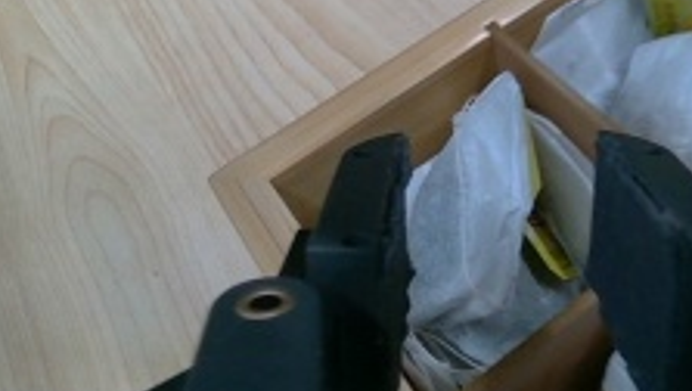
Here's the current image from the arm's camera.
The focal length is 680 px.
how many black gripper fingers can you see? two
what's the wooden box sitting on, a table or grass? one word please table
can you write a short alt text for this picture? a black gripper reaches over white tea bags in a divided wooden box on a light wood surface.
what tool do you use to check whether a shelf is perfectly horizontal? a spirit level
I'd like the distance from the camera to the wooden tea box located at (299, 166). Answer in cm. 16.5 centimeters, roughly.
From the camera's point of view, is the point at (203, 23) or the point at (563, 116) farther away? The point at (203, 23) is the more distant one.
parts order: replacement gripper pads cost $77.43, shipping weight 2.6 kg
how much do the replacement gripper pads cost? $77.43
